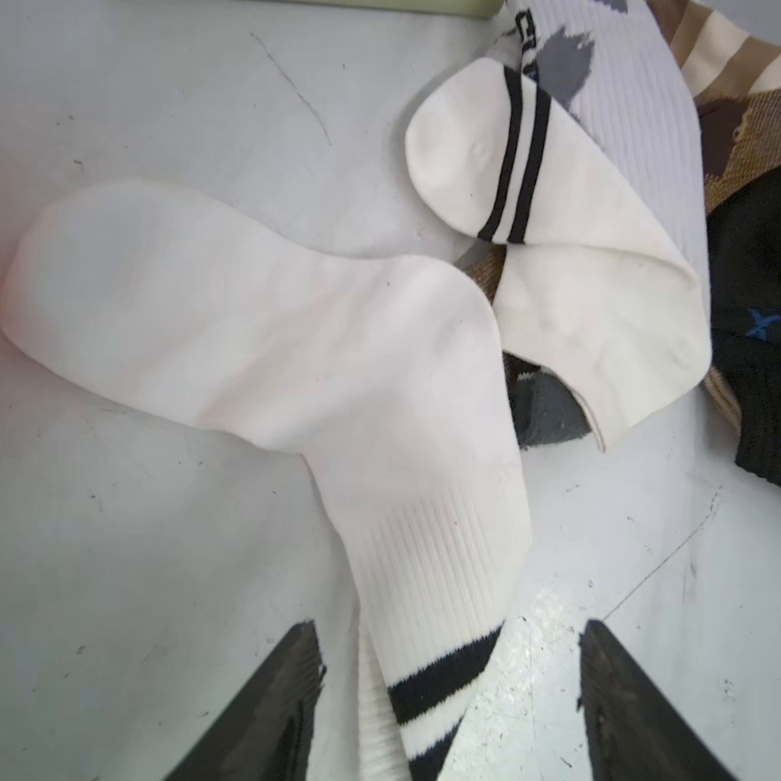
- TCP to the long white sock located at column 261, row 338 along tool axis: 3 inches
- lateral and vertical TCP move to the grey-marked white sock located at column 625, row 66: 3 inches to the right, then 5 inches up
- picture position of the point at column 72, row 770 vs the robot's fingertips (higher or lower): lower
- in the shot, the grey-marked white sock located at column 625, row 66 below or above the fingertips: above
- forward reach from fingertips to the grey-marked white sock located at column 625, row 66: 7 inches
